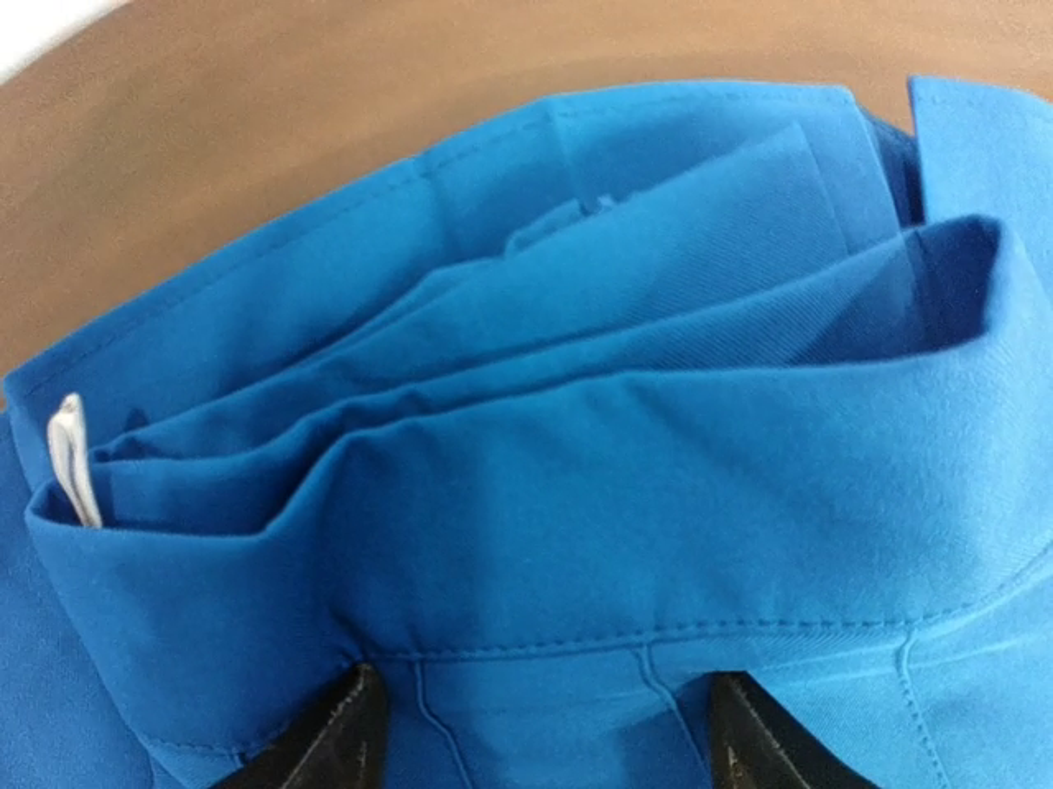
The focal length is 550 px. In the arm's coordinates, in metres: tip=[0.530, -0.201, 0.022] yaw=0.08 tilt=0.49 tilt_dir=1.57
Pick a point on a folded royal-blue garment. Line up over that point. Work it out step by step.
Folded royal-blue garment: at (576, 411)
Going straight down, the gripper lands at: (546, 697)
Error right in the picture ≈ 0.004 m
Error up in the picture ≈ 0.053 m
Picture right, in the arm's axes = (cos(yaw), sin(yaw)) = (cos(0.08), sin(0.08)) = (0.997, 0.080)
Picture up, in the arm's axes = (-sin(yaw), cos(yaw)) = (-0.080, 0.997)
Move = error right × picture right + error up × picture up = 0.004 × (0.997, 0.080) + 0.053 × (-0.080, 0.997) = (0.000, 0.053) m
Target = tip + move = (0.530, -0.201) + (0.000, 0.053) = (0.530, -0.148) m
Length of the move = √(0.000² + 0.053²) = 0.053 m
Lined up before moving (within 0.02 m)? 0.053 ≥ 0.02, so no
